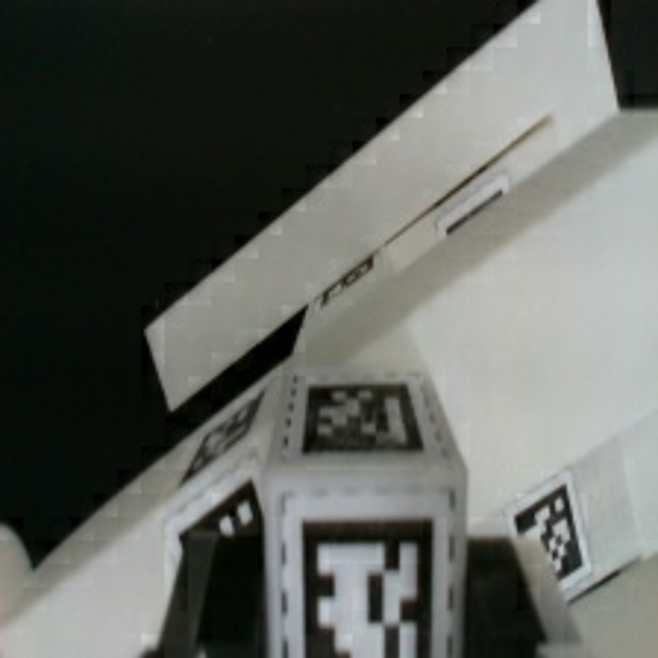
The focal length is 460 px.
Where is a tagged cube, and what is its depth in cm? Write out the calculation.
Position in the image: (365, 483)
Opposite edges: (268, 514), (462, 514)
Size in pixels = 462 − 268 = 194 px
Physical size ≈ 2.8 cm
Distance from the camera = focal length × physical size / size in pixels = 460 × 2.8 / 194 = 6.6 cm
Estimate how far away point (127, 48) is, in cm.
19.1
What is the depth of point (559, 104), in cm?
15.5
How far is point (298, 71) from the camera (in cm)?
18.7
